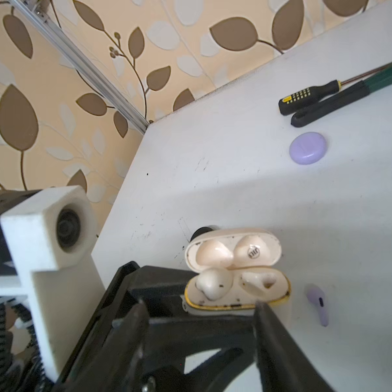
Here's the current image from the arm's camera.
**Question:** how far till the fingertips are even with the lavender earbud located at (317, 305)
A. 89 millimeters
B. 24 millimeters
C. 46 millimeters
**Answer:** A

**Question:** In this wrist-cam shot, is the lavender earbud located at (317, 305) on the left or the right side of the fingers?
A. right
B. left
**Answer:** A

